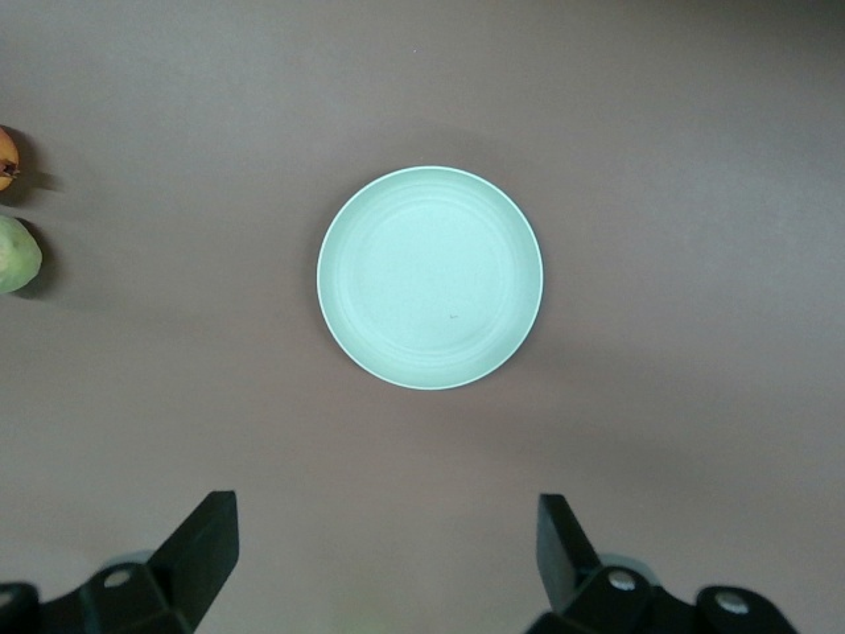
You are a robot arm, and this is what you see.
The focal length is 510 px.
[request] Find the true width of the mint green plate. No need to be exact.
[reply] Approx. 22 cm.
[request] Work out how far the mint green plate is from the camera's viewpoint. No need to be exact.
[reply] Approx. 52 cm.
